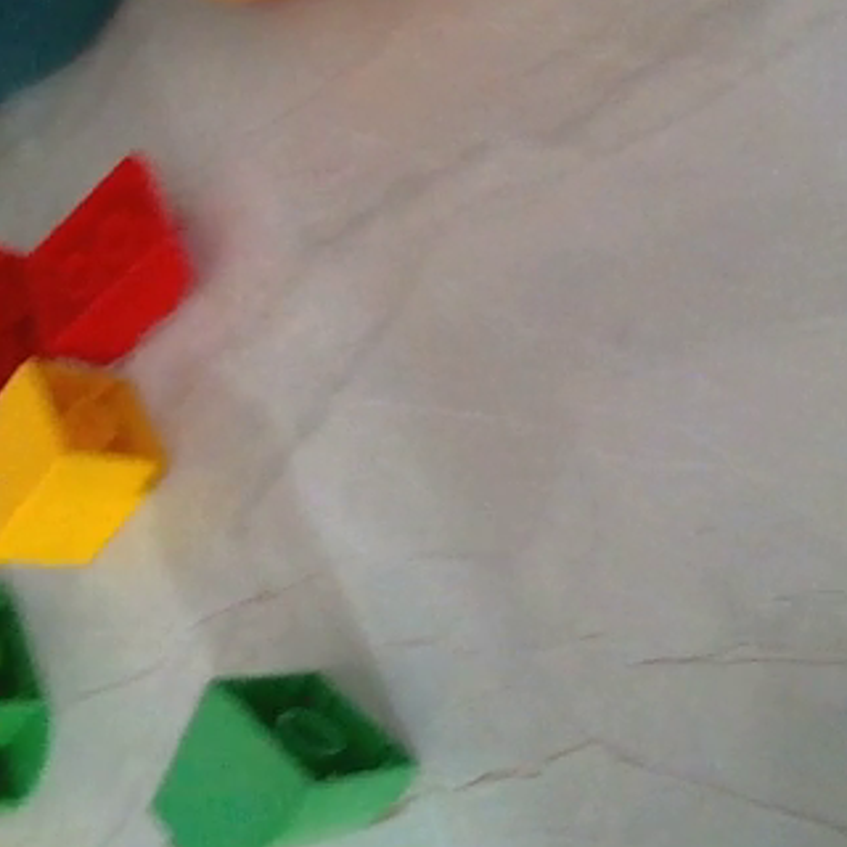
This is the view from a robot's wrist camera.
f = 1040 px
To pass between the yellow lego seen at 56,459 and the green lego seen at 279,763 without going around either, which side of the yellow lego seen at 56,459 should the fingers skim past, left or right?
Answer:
right
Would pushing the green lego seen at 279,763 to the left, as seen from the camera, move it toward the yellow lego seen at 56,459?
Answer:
yes
